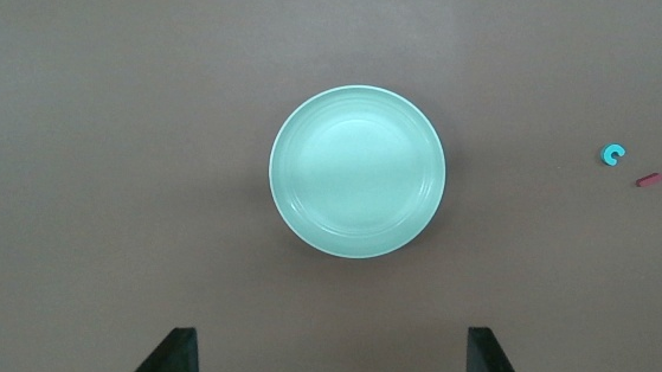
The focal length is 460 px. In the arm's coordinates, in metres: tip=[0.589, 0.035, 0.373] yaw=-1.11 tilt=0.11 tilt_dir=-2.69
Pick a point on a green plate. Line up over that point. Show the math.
Green plate: at (357, 164)
Spot straight below the gripper: (353, 154)
Gap right in the image ≈ 0.003 m
Gap up in the image ≈ -0.012 m
Image right, in the arm's axes = (cos(yaw), sin(yaw)) = (cos(-1.11), sin(-1.11)) = (0.445, -0.896)
Image up, in the arm's axes = (-sin(yaw), cos(yaw)) = (0.896, 0.445)
Move = gap right × image right + gap up × image up = 0.003 × (0.445, -0.896) + (-0.012) × (0.896, 0.445) = (-0.009, -0.008) m
Goal = tip + move = (0.589, 0.035) + (-0.009, -0.008) = (0.580, 0.027) m
Length of the move = √((-0.009)² + (-0.008)²) = 0.012 m
Lined up to begin with (within 0.02 m)? 0.012 < 0.02, so yes
